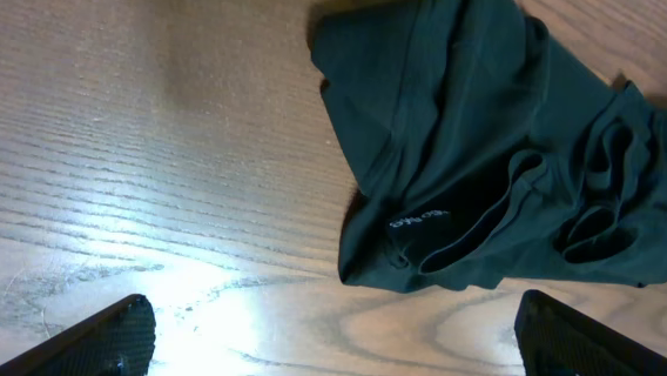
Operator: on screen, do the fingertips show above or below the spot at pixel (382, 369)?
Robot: The fingertips appear above the spot at pixel (382, 369) in the picture.
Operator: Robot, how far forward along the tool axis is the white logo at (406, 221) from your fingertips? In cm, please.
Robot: Roughly 17.3 centimeters.
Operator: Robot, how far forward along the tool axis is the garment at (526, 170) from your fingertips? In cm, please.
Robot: Roughly 20.4 centimeters.
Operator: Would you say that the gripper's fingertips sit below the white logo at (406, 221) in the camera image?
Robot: Yes.
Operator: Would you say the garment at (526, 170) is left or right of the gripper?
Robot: The garment at (526, 170)? right.
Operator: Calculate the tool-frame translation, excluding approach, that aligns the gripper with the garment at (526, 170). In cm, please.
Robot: The alignment correction needed for the garment at (526, 170) in gripper coordinates is 15.9 centimeters to the right and 5.7 centimeters down.
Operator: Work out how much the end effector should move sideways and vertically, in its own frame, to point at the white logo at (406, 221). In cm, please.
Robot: Go 6.1 centimeters to the right and 8.5 centimeters down.
